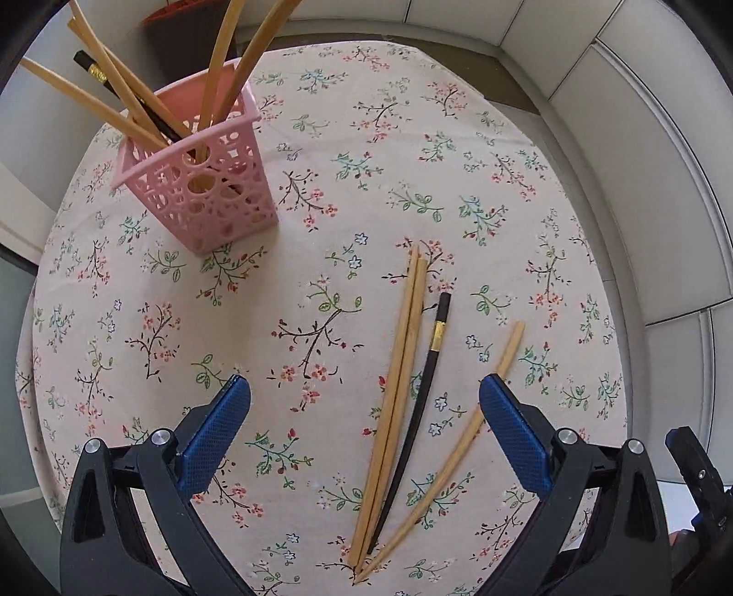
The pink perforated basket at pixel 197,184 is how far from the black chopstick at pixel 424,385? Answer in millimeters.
It's about 179 mm.
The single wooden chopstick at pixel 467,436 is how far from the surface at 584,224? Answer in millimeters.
It's about 744 mm.
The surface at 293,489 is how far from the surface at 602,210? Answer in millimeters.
It's about 909 mm.
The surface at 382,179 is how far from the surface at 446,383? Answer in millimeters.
It's about 161 mm.
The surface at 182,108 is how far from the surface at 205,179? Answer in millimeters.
It's about 64 mm.
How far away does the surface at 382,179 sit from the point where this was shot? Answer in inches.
Close to 8.3 in.
